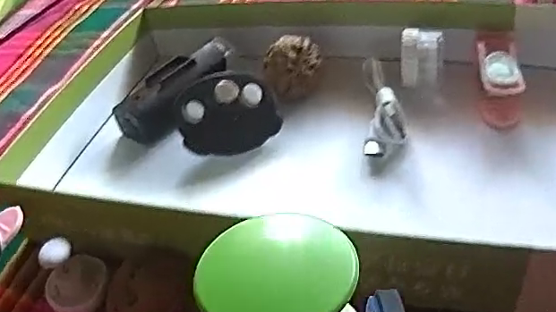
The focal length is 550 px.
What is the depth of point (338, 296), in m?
0.101
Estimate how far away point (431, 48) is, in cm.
23.7
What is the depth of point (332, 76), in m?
0.273
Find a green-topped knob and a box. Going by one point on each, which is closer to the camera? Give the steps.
Green-topped knob: at (277, 275), depth ≈ 10.5 cm
Box: at (530, 218), depth ≈ 19.0 cm
Comparison: 10.5 < 19.0
Closer to the camera: green-topped knob
